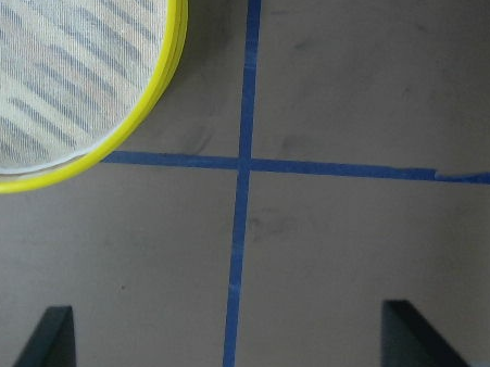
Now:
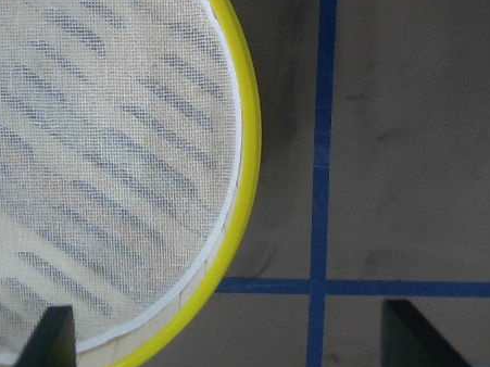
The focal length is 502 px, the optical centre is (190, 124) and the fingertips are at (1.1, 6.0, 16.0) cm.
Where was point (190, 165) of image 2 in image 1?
[136, 36]
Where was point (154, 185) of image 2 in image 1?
[110, 50]
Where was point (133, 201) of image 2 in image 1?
[94, 62]
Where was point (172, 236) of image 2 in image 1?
[121, 89]
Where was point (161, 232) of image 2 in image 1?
[113, 86]
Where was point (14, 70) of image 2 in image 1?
out of view
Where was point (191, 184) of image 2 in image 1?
[137, 50]
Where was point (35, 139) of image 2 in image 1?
[23, 12]
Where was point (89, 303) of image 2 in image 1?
[59, 137]
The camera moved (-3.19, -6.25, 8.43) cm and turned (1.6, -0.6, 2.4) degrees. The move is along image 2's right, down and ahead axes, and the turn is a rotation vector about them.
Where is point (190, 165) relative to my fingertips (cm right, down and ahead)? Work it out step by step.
Match in image 1: (136, 36)
Lens distortion: small
Corrected for the turn = (136, 36) rotated by (-1.6, 0.6, -2.4) degrees = (138, 53)
Disparity in y = 53 - 165 = -112 px
Pixels from centre = 53 - 124 = -71 px
Depth = (focal length × move down - pixels from centre × move ahead) / disparity = (502 × (-6.25) - (-71) × 8.43) / (-112) = (-3137.5 - (-598.53)) / (-112) = -2538.97 / (-112) = 22.7 cm
Right of the camera = (x - centre x) × depth / focal length = (190 - 190) × 22.7 / 502 = 0.0 cm
Down from the camera = (y - centre y) × depth / focal length = (165 - 124) × 22.7 / 502 = 1.9 cm
From the fingertips = (right, down, depth) - fingertips = (0.0, 1.9, 22.7) - (1.1, 6.0, 16.0) = (-1.1, -4.1, 6.7) cm
Would closing now pinch that exact spot? no
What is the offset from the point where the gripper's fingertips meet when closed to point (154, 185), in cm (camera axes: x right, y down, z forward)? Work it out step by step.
Match in image 1: (110, 50)
Lens distortion: small
Corrected for the turn = (110, 50) rotated by (-1.6, 0.6, -2.4) degrees = (113, 68)
Disparity in y = 68 - 185 = -117 px
Pixels from centre = 68 - 124 = -56 px
Depth = (focal length × move down - pixels from centre × move ahead) / disparity = (502 × (-6.25) - (-56) × 8.43) / (-117) = (-3137.5 - (-472.08)) / (-117) = -2665.42 / (-117) = 22.8 cm
Right of the camera = (x - centre x) × depth / focal length = (154 - 190) × 22.8 / 502 = -1.6 cm
Down from the camera = (y - centre y) × depth / focal length = (185 - 124) × 22.8 / 502 = 2.8 cm
From the fingertips = (right, down, depth) - fingertips = (-1.6, 2.8, 22.8) - (1.1, 6.0, 16.0) = (-2.7, -3.2, 6.8) cm
Would closing now pinch that exact spot? no
